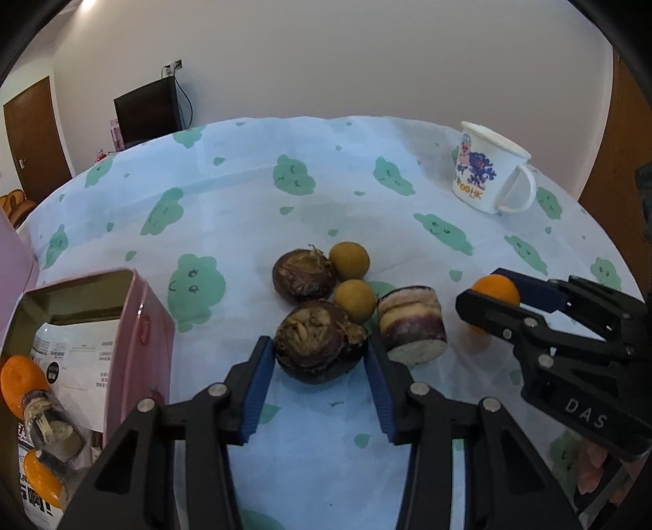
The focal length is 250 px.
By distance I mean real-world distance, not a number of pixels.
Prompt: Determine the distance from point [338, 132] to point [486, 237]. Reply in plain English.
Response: That's roughly 21.4 cm.

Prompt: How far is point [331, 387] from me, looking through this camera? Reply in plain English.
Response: The depth is 12.0 cm.

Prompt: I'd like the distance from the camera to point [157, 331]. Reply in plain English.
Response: Maybe 11.2 cm.

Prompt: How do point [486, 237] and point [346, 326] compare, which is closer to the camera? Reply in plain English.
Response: The closer one is point [346, 326].

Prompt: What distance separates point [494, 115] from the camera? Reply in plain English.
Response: It's about 74.4 cm away.

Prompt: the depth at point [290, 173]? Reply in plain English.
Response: It's about 25.9 cm away.

